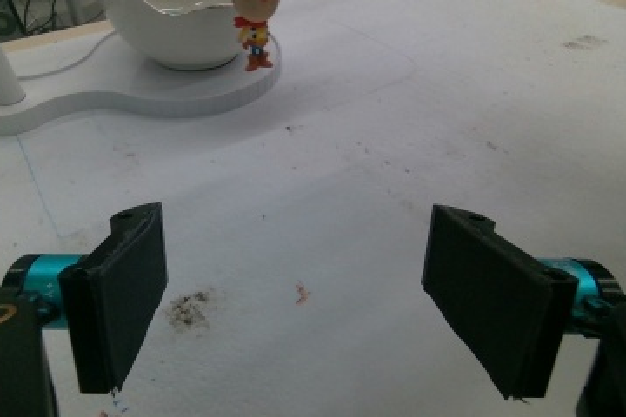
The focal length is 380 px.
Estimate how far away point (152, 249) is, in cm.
9.1
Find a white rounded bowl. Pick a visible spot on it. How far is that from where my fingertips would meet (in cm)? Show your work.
Where the fingertips would meet: pixel (291, 233), depth ≈ 11.4 cm
White rounded bowl: pixel (174, 33), depth ≈ 27.3 cm
Ahead = object depth - fingertip depth = 27.3 - 11.4 = 15.9 cm
Right of the fingertips ≈ -7.1 cm
Down from the fingertips ≈ -13.5 cm
Distance = √(ahead² + right² + down²) = √(15.9² + (-7.1)² + (-13.5)²) = 22.0 cm
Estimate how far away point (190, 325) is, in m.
0.176
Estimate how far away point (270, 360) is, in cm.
16.6
